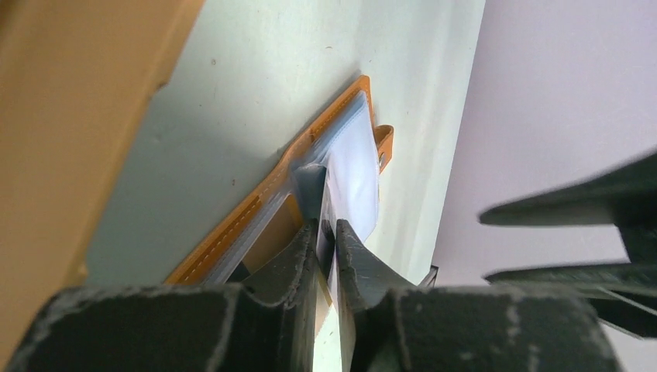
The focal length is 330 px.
range to the point at 436,131: 15 inches.
the point at 347,28 → the point at 203,115 length: 4 inches.
dist the point at 163,179 to the point at 589,27: 26 inches.
the point at 462,191 distance from viewpoint: 24 inches.
the point at 589,27 vs the point at 252,25 closest: The point at 252,25.
